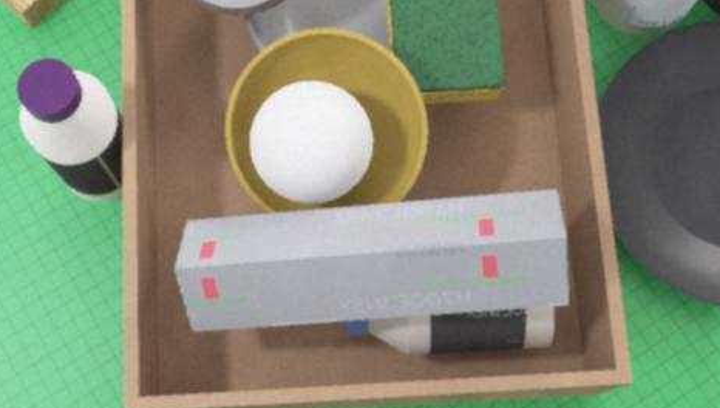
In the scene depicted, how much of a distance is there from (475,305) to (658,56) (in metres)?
0.219

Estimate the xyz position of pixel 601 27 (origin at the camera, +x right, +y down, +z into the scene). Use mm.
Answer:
(153, -112, 705)

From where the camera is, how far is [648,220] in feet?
2.178

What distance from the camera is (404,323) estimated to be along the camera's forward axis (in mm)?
603

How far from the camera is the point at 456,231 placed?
1.839ft

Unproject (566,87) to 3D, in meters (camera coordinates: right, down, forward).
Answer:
(0.120, -0.068, 0.651)

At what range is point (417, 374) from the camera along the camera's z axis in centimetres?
64.6

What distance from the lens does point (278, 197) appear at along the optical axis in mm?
633

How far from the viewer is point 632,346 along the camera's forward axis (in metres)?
0.656

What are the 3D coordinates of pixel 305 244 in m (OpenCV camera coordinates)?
(-0.028, 0.021, 0.567)

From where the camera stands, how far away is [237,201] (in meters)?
0.668

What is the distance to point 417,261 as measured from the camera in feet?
1.829

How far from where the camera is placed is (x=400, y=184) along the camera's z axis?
61.8 cm
